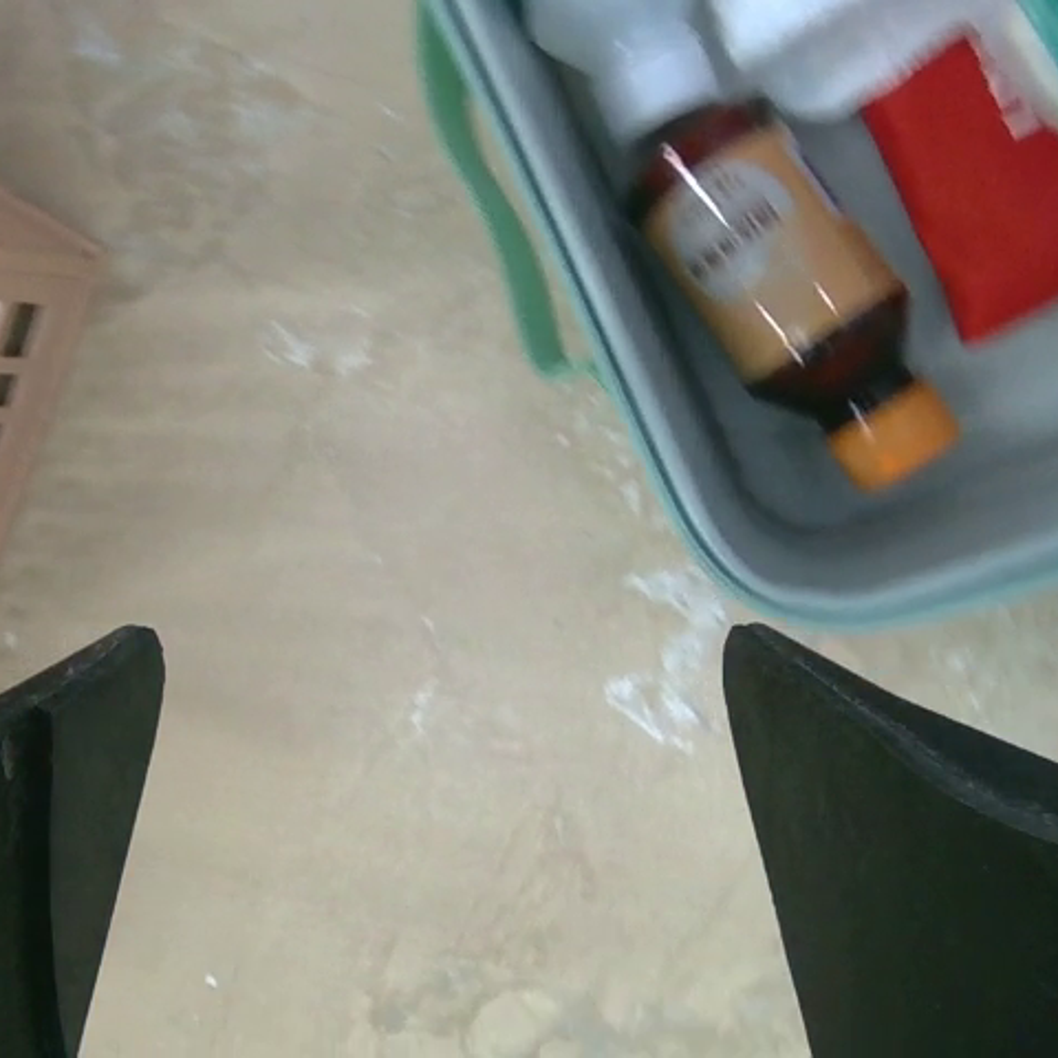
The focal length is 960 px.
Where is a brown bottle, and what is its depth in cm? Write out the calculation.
Location: (787, 281)
Edge pixels: (677, 118), (915, 470)
Size in the image = sqrt((915 - 677)**2 + (470 - 118)**2) = 425 px
Real size ~ 10.4 cm
Depth = focal length * real size / size in the image = 960 * 10.4 / 425 = 23.5 cm
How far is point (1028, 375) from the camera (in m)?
0.24
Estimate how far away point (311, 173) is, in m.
0.32
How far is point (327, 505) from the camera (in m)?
0.34
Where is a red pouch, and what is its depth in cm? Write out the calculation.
Location: (981, 166)
Edge pixels: (928, 67), (1046, 303)
Size in the image = sqrt((1046 - 928)**2 + (303 - 67)**2) = 264 px
Real size ~ 6.4 cm
Depth = focal length * real size / size in the image = 960 * 6.4 / 264 = 23.3 cm
